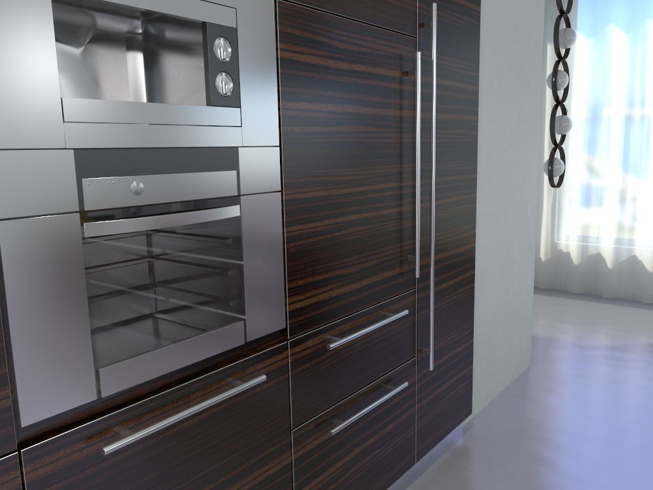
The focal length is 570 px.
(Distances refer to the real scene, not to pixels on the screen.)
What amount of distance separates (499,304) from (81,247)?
8.64 ft

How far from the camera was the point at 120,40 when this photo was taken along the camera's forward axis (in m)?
1.51

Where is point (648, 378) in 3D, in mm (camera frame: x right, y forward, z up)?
(2051, 3606, -848)

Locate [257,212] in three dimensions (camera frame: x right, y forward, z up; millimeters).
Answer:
(-195, 1595, 91)

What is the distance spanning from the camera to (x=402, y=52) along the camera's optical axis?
212 cm

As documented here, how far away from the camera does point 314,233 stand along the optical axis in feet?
5.92

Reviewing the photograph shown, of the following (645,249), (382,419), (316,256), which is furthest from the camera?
(645,249)

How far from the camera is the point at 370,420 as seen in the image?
217cm

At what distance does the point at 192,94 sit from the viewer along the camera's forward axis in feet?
4.84

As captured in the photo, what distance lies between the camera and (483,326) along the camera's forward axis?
314cm

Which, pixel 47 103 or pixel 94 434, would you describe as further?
pixel 94 434

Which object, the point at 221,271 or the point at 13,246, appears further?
the point at 221,271

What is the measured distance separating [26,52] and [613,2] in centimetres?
547

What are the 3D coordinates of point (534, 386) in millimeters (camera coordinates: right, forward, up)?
(1296, 3521, -880)

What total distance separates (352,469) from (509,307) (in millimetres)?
1755

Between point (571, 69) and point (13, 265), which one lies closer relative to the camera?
point (13, 265)

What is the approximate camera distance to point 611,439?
287cm

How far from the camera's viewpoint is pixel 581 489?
8.06 feet

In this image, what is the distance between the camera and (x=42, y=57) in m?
1.10

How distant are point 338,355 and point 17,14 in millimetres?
1365

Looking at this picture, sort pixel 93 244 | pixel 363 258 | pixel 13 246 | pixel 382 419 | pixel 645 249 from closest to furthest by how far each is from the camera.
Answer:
pixel 13 246 → pixel 93 244 → pixel 363 258 → pixel 382 419 → pixel 645 249

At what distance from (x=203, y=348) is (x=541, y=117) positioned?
200 inches

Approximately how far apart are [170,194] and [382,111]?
97 centimetres
